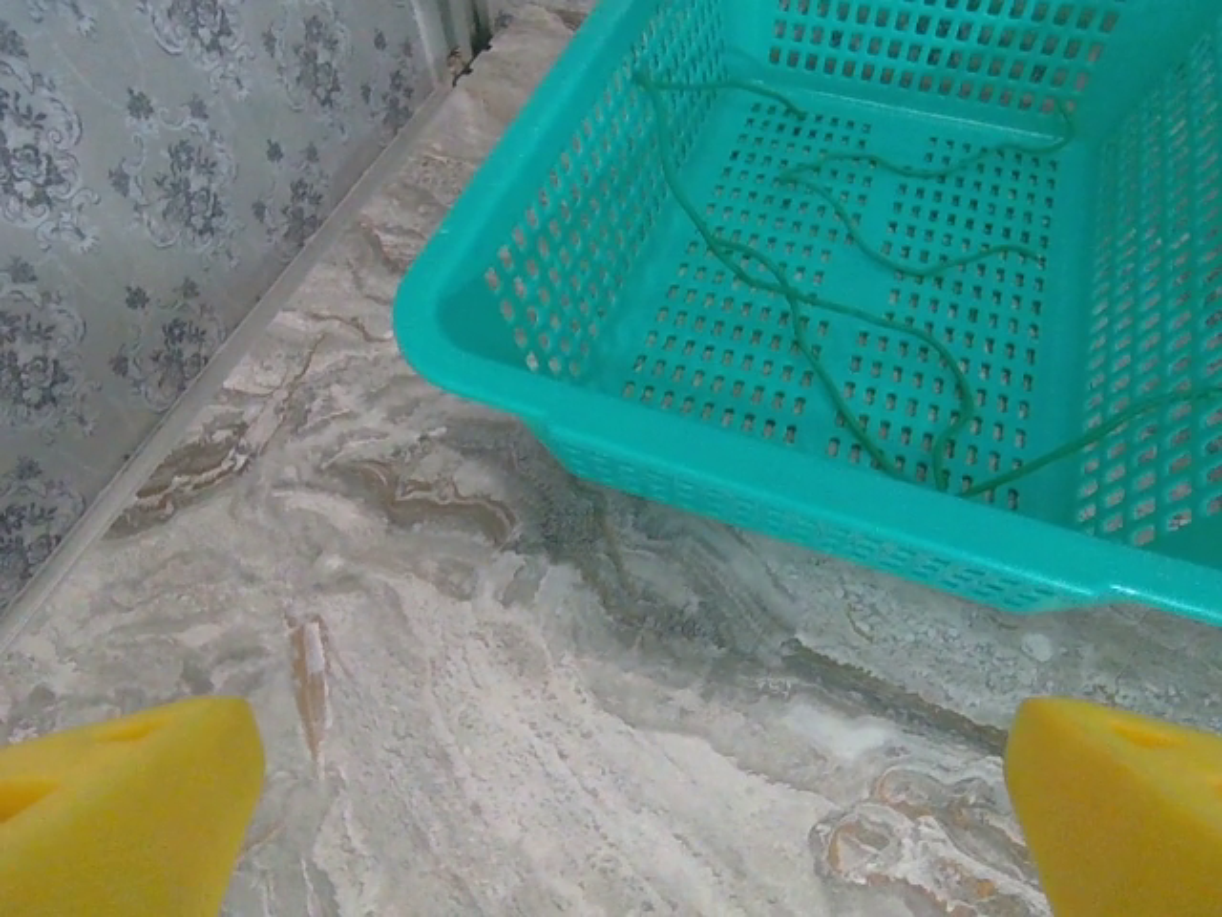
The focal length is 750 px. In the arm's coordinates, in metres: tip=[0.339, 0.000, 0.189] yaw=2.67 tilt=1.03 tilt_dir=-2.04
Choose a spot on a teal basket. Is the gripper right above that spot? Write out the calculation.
Teal basket: pixel (569, 304)
Where the gripper would land: (636, 870)
Error right in the picture ≈ -0.026 m
Error up in the picture ≈ 0.196 m
Picture right, in the arm's axes = (cos(yaw), sin(yaw)) = (cos(2.67), sin(2.67)) = (-0.891, 0.454)
Picture up, in the arm's axes = (-sin(yaw), cos(yaw)) = (-0.454, -0.891)
Move = error right * picture right + error up * picture up = -0.026 * (-0.891, 0.454) + 0.196 * (-0.454, -0.891) = (-0.066, -0.186) m
Goal = tip + move = (0.339, 0.000) + (-0.066, -0.186) = (0.273, -0.186) m
Length of the move = sqrt((-0.066)^2 + (-0.186)^2) = 0.197 m
Lined up (within 0.02 m)? 0.197 >= 0.02, so no
